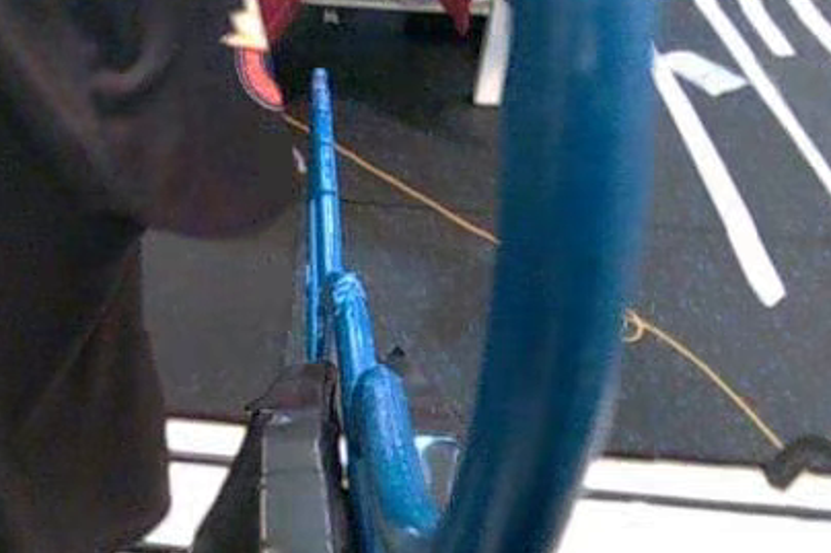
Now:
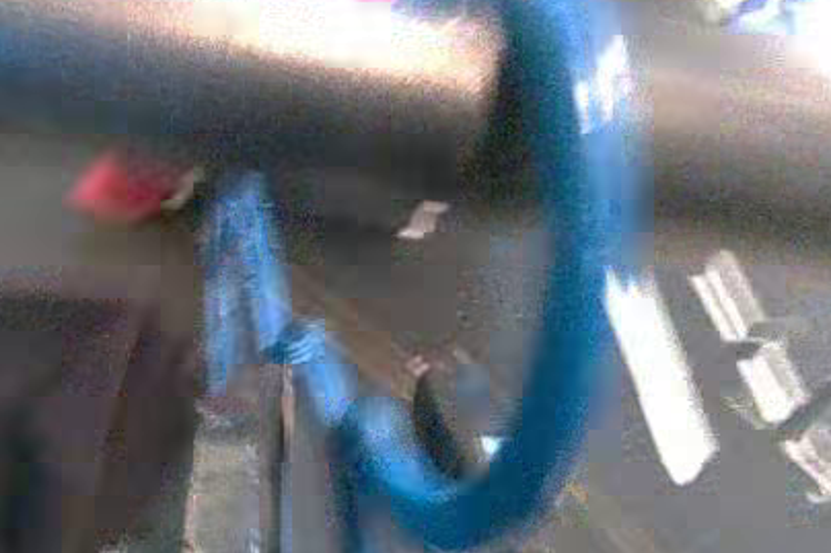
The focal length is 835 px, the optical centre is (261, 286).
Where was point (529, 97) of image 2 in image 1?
on the gripper
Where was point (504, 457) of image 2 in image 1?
on the gripper
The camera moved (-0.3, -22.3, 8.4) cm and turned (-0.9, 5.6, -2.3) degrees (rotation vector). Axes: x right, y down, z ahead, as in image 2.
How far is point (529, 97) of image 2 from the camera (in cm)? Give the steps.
In image 1: it moves with the camera, so can't triangulate
Depth by eye ~ 9.5 cm
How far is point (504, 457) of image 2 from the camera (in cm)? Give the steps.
In image 1: it moves with the camera, so can't triangulate
Depth by eye ~ 6.6 cm
